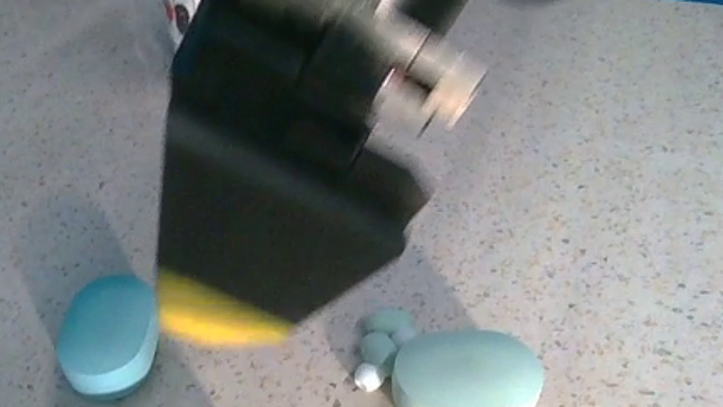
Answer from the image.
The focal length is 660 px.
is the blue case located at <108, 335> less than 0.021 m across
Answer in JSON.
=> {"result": false}
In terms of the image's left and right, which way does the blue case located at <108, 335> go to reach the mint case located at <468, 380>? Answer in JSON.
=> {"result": "right"}
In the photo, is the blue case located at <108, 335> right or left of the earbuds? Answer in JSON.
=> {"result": "left"}
